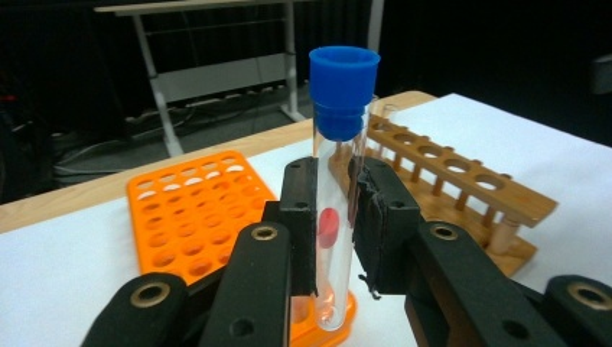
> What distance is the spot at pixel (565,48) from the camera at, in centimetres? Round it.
Maybe 87 centimetres.
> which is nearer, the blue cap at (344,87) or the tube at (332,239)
The blue cap is nearer.
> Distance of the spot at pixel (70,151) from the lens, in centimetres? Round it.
Approximately 173 centimetres.
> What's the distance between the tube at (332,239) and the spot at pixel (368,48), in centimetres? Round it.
My estimate is 284 centimetres.
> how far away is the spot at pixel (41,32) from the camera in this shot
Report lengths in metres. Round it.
Roughly 1.35 metres.
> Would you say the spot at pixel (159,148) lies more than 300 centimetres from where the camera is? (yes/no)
no
